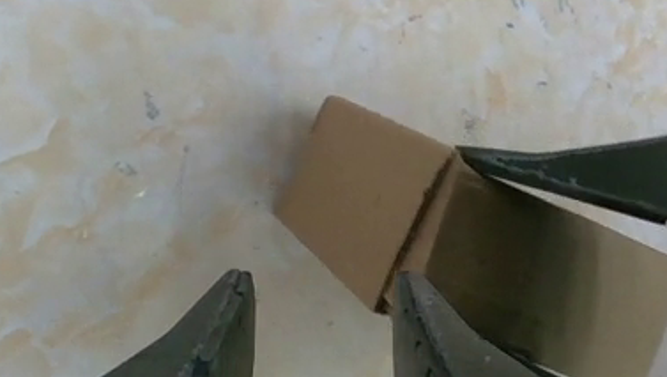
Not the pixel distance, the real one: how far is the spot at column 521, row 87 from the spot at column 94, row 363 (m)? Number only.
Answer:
0.24
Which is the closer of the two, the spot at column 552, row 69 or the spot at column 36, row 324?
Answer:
spot at column 36, row 324
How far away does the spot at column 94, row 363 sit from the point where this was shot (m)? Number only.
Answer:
0.25
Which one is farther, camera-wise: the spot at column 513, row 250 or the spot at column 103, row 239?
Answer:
spot at column 103, row 239
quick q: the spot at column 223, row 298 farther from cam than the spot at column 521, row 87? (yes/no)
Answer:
no
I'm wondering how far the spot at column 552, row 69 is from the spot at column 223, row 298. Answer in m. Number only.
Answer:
0.31
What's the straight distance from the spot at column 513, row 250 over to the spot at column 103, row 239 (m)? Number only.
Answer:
0.14
